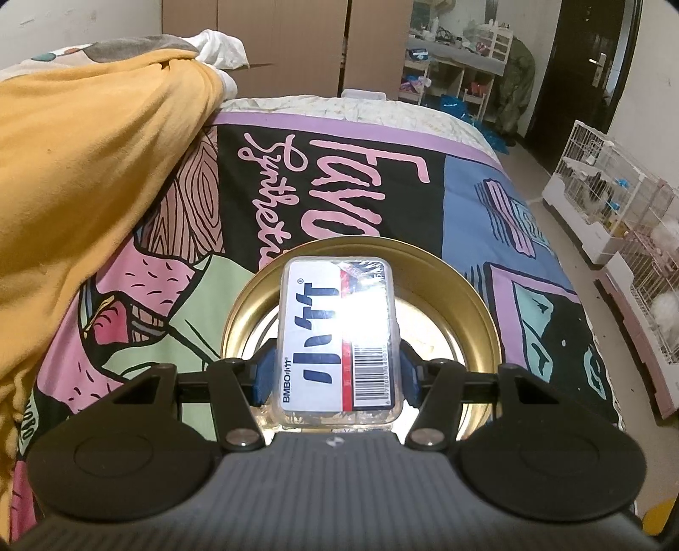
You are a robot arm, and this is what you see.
the point at [325, 28] range from camera = 149.5 cm
farther from viewpoint the point at [276, 272] vs the point at [152, 243] = The point at [152, 243]
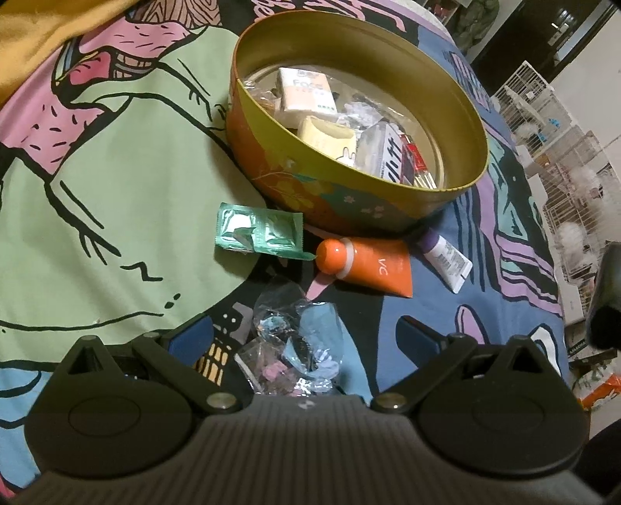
the point at [196, 212] range from camera = 21.1 cm
farther from viewpoint the point at [420, 393] vs the point at [363, 133] = The point at [363, 133]
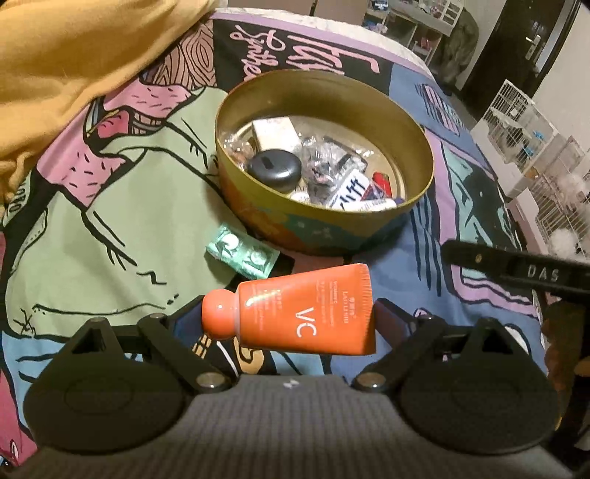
the point at [199, 80] range from camera = 43.0 cm
farther from viewpoint the point at [116, 240] vs the point at [425, 51] = The point at [425, 51]
